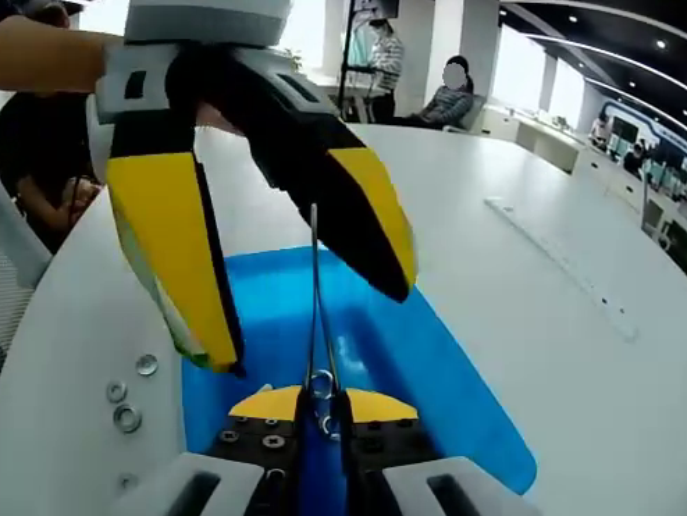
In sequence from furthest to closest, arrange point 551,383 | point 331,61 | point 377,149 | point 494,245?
point 331,61 > point 377,149 > point 494,245 > point 551,383

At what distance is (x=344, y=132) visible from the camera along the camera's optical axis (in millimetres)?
90

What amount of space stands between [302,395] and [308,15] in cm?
427.3

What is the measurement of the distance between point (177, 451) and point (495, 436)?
0.153m

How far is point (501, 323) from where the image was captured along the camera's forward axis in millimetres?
209

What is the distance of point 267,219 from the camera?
296 mm

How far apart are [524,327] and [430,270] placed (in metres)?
0.100

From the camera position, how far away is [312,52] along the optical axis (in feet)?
10.384

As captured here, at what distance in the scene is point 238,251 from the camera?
0.818 feet

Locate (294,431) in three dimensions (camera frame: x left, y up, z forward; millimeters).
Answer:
(14, -51, 74)

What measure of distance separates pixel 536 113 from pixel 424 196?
5.328m

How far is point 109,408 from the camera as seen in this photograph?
0.115m

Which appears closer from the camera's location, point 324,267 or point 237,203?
point 324,267

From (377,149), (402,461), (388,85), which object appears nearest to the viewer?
(402,461)

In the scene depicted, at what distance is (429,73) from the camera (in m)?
3.676

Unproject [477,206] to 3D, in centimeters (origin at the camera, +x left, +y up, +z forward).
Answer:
(-19.1, 7.2, 38.2)

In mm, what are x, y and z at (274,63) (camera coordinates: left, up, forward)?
(28, 84, 104)

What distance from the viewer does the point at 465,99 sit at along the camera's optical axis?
74.31 inches

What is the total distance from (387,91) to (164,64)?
2.426 m

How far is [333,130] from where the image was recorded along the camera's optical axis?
0.089m

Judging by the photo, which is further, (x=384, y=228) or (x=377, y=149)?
(x=377, y=149)

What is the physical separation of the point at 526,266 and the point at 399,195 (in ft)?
0.603
